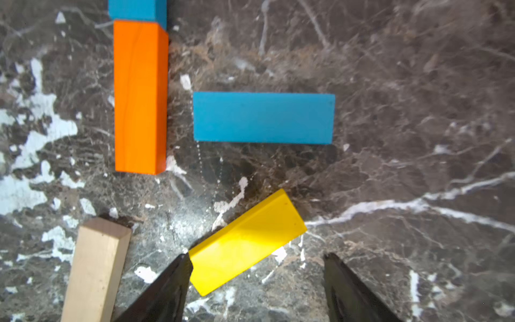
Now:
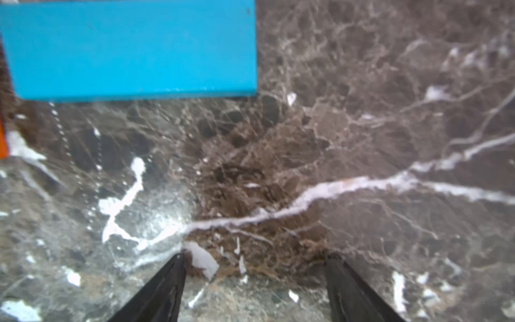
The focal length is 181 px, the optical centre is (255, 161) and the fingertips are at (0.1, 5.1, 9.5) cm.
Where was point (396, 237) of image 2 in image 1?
[412, 244]
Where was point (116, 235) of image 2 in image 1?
[221, 227]
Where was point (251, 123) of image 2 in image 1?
[319, 160]
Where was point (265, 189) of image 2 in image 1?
[323, 203]
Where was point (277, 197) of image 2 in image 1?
[331, 210]
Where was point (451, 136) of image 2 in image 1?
[451, 177]
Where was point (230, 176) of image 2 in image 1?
[301, 193]
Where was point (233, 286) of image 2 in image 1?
[294, 270]
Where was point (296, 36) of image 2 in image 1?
[352, 110]
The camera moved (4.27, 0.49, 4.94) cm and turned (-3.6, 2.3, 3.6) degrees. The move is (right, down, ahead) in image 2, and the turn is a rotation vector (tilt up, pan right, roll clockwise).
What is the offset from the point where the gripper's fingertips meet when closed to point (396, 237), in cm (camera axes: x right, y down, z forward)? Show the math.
Match in image 1: (412, 244)
Lens distortion: small, but non-square pixels can throw off triangulation
Depth ≈ 9.7 cm
Right of the camera ≈ 7.6 cm
Down from the camera ≈ 3.8 cm
Offset = (right, down, depth) - fingertips = (7.6, 3.8, 9.7) - (0.1, 5.1, 9.5) = (7.5, -1.3, 0.2) cm
If I closed now, would that point be between the fingertips? no
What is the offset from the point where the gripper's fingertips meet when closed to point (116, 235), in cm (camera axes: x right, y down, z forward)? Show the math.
Match in image 1: (221, 227)
Lens distortion: small
Corrected for the turn = (221, 227) rotated by (3.6, -2.3, -3.6) degrees = (218, 217)
Disparity in x = 218 - 116 = 102 px
Pixels from centre = 218 - 255 = -37 px
Depth = (focal length × move right - pixels from centre × move ahead) / disparity = (181 × 4.27 - (-37) × 4.94) / 102 = (772.87 - (-182.78)) / 102 = 955.65 / 102 = 9.4 cm
Right of the camera ≈ -7.2 cm
Down from the camera ≈ 3.6 cm
Offset = (right, down, depth) - fingertips = (-7.2, 3.6, 9.4) - (0.1, 5.1, 9.5) = (-7.3, -1.5, -0.1) cm
If I closed now, would that point be between the fingertips? no
